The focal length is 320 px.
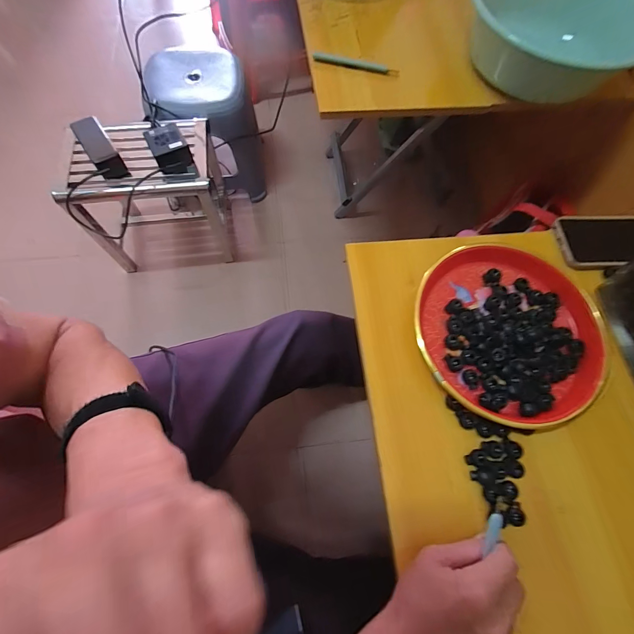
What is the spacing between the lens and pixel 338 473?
77.2 centimetres

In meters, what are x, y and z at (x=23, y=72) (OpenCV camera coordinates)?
(-1.338, -1.117, 1.480)

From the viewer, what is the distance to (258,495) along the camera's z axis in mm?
744

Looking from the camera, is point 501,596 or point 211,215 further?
point 211,215

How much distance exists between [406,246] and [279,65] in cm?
106.0

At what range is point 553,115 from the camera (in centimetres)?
74.4

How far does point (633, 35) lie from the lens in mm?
457

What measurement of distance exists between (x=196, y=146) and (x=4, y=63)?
4.992ft

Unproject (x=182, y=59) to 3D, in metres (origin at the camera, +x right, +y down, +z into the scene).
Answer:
(-0.339, -0.648, 0.818)

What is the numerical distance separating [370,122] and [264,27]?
1.853ft

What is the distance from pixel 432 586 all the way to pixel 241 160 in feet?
3.354

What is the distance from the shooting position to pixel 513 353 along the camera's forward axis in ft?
1.204

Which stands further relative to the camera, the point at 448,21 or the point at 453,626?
the point at 448,21

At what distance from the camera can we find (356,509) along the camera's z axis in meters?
0.730

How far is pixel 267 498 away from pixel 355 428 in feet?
0.849

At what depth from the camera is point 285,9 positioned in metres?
1.164

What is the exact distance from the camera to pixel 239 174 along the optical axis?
979 millimetres

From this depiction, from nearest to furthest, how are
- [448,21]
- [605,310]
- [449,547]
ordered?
[449,547], [605,310], [448,21]

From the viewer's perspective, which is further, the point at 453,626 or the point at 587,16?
the point at 587,16

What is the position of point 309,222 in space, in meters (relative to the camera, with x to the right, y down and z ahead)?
(-0.025, -0.297, 1.022)

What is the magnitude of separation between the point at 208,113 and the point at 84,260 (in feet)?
1.740

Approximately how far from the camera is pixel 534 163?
81.6 centimetres

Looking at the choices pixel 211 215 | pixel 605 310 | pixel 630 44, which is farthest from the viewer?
pixel 211 215
